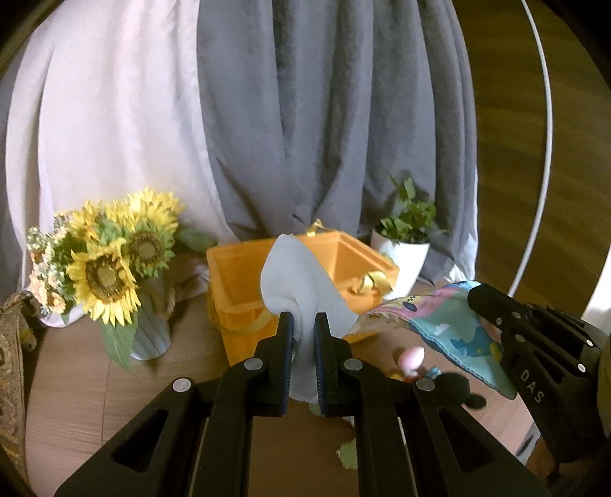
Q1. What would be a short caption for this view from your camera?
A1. Robot gripper near sunflowers and curtains

Q2. Please report the distance between the lens and the orange box at x=236, y=275. (in cm)
A2. 43.0 cm

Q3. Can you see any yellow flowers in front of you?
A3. Yes, there are yellow sunflowers on the left.

Q4. What's the camera's distance to the point at x=405, y=166 (cm)?
A4. 49.0 cm

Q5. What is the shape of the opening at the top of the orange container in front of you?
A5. Roughly rectangular

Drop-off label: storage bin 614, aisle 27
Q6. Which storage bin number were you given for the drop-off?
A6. The drop-off is storage bin 614.

